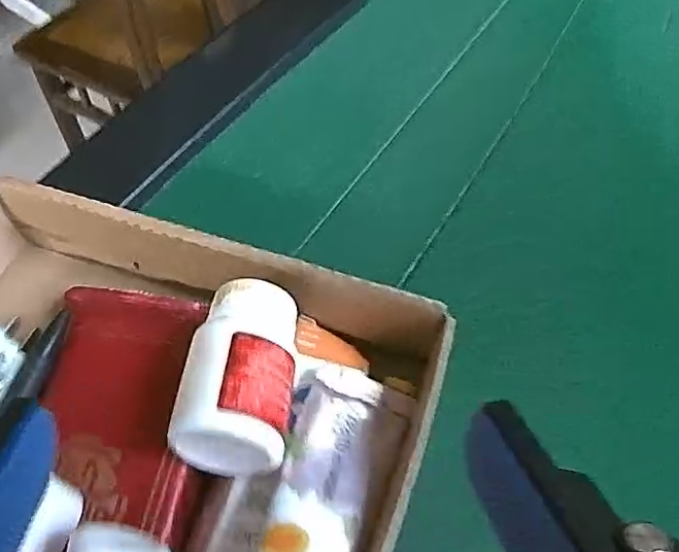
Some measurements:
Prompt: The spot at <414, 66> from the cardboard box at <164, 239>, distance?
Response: 19.8 cm.

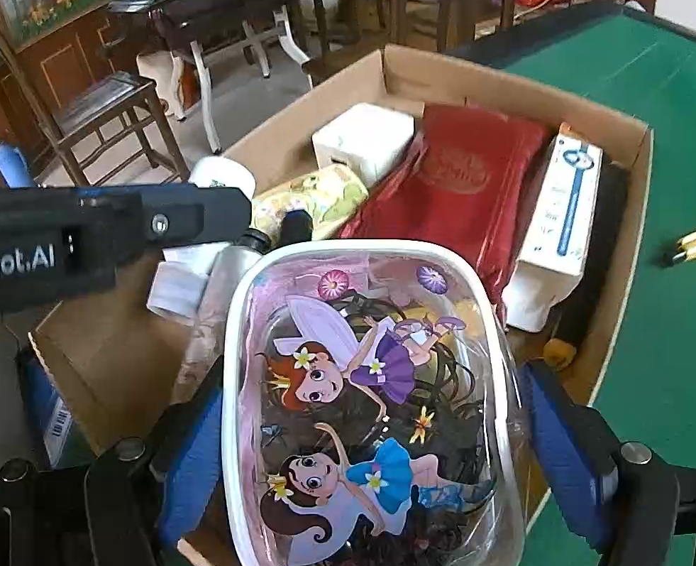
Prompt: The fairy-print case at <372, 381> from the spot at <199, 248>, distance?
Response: 11.9 cm.

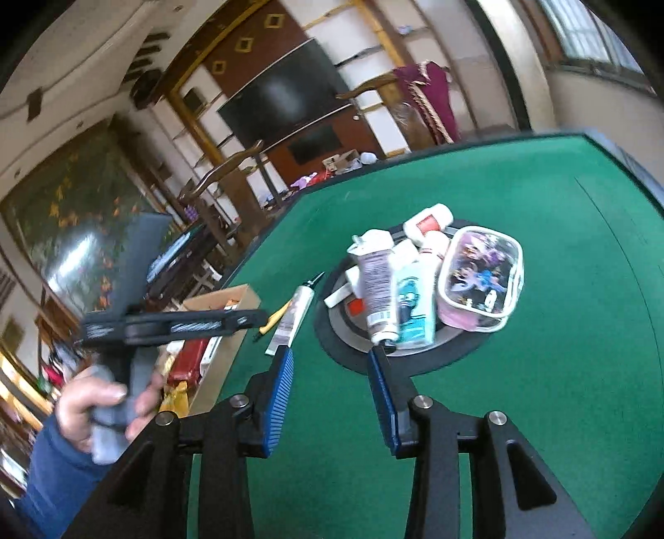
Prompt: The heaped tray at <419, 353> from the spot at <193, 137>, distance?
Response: 320.4 cm.

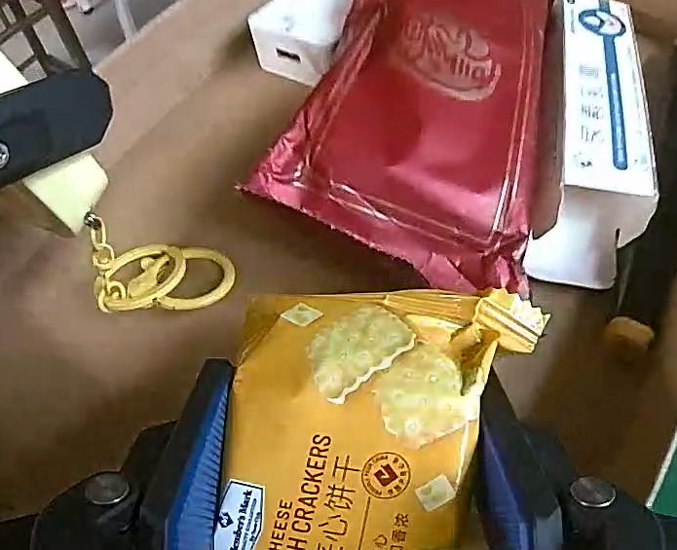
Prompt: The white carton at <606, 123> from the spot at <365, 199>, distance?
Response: 8.3 cm.

